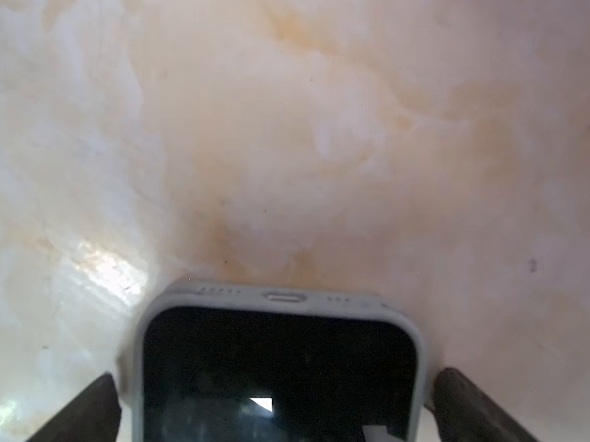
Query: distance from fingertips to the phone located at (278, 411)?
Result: About 0.005 metres.
